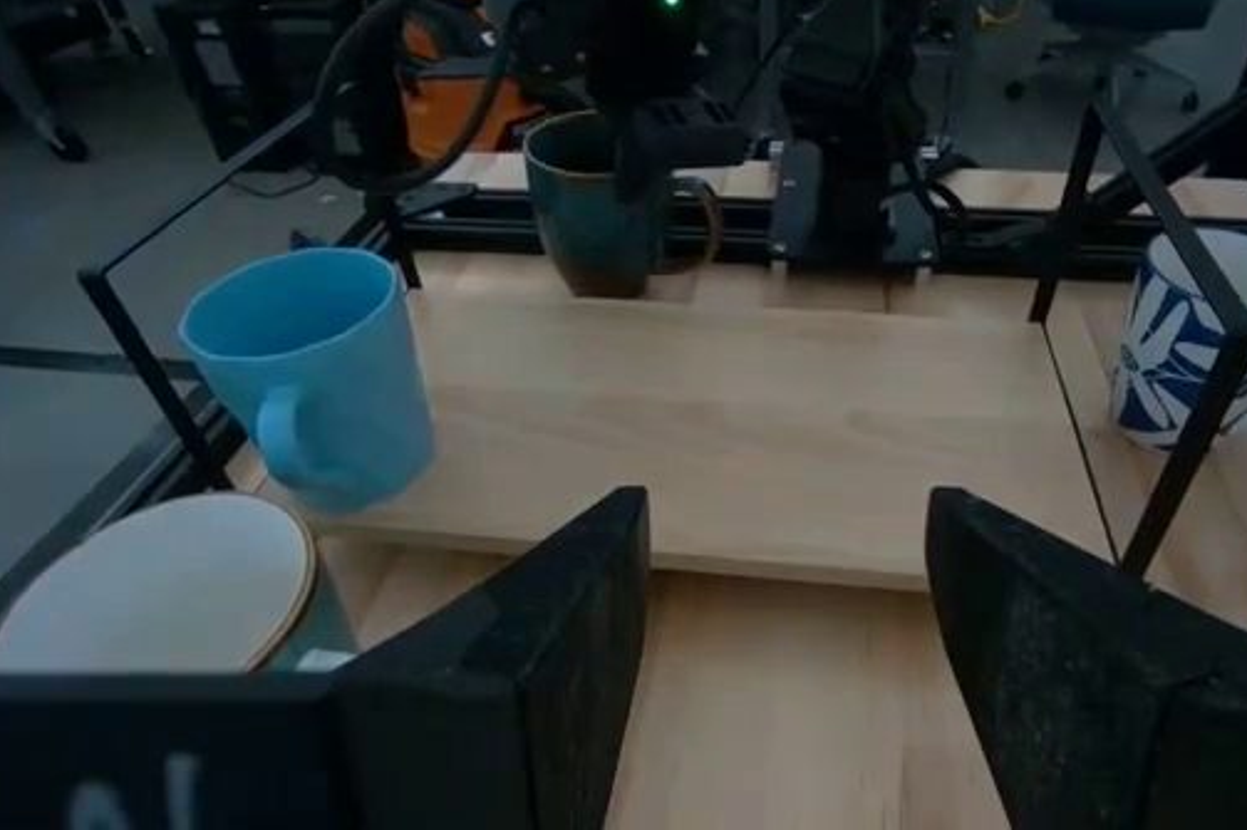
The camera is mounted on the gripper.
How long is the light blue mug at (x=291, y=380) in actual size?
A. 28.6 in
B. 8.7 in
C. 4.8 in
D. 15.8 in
C.
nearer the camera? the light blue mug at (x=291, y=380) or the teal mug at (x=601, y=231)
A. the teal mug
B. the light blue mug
B.
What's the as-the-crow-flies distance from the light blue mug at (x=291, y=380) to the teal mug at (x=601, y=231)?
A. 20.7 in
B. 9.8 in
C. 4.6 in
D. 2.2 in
B.
